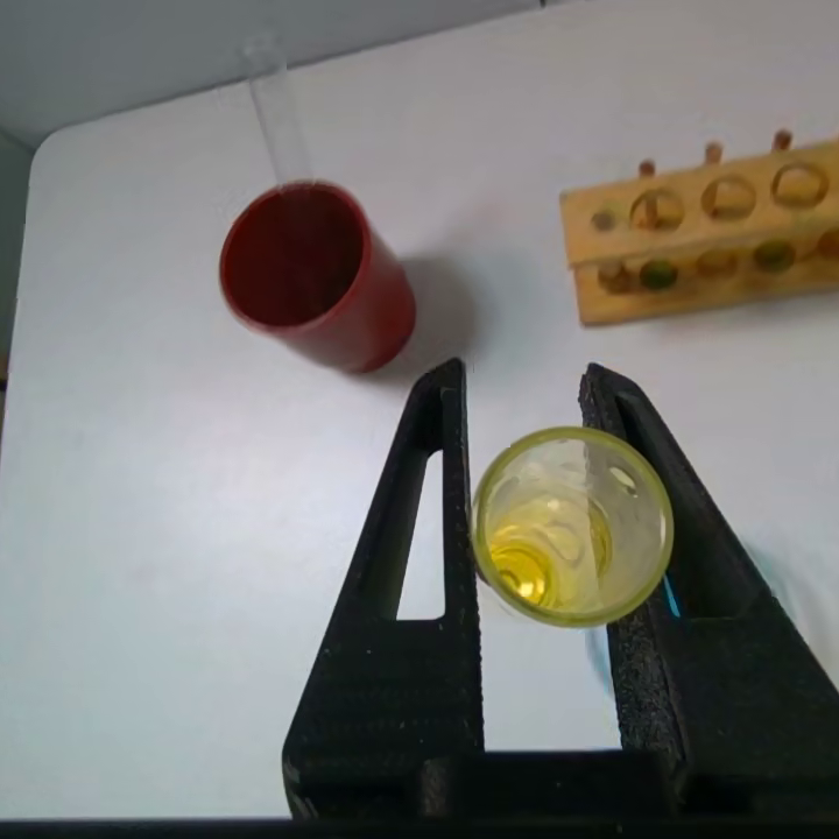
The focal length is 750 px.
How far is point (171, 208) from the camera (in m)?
0.522
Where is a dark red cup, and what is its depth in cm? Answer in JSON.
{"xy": [315, 287], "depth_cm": 44.7}
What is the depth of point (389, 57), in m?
0.504
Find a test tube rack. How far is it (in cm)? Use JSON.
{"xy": [827, 217], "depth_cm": 31.3}
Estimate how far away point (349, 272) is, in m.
0.451
